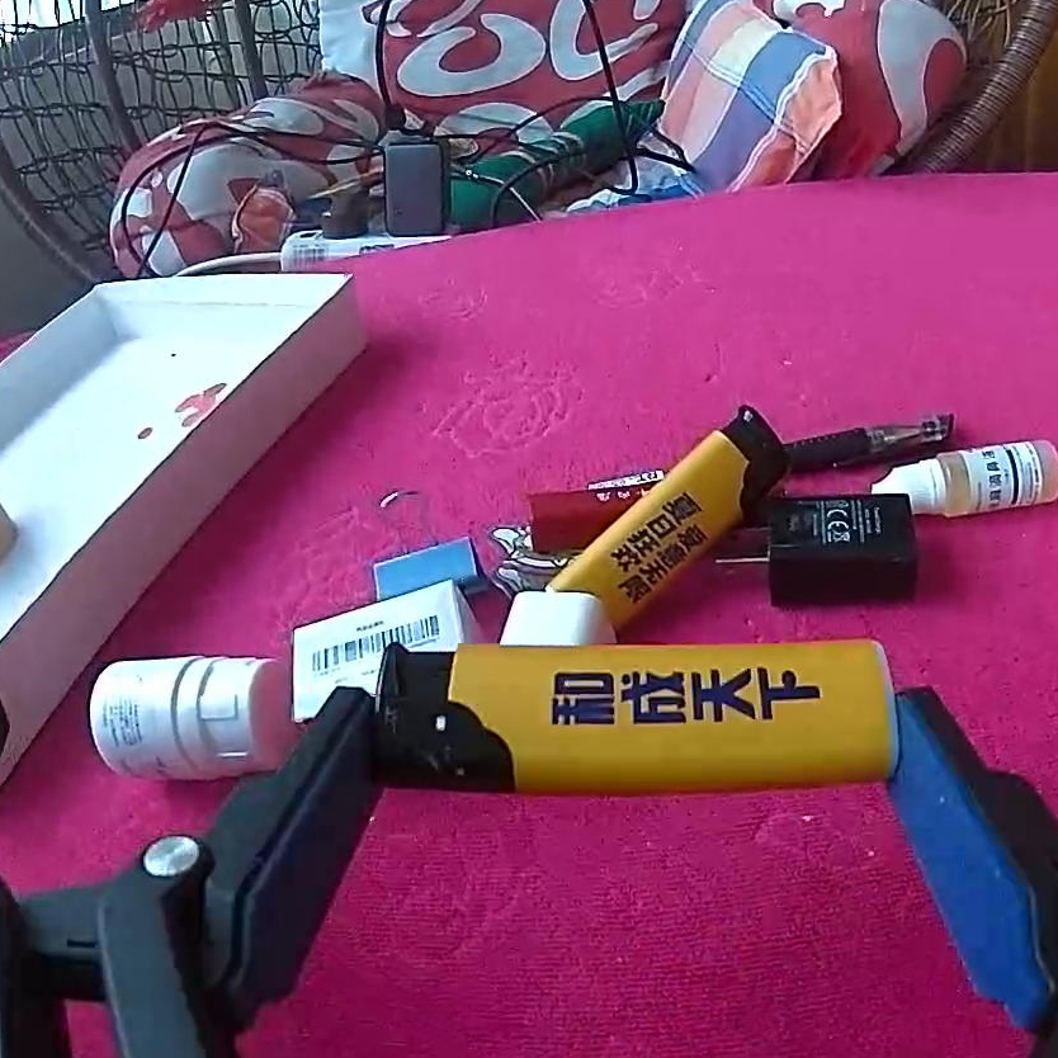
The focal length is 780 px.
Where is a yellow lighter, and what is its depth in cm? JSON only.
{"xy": [778, 713], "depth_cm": 10.9}
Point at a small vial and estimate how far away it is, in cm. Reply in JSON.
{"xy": [1018, 472], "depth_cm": 22.1}
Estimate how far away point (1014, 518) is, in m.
0.229
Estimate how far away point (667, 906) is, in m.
0.159
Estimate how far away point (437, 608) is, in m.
0.196
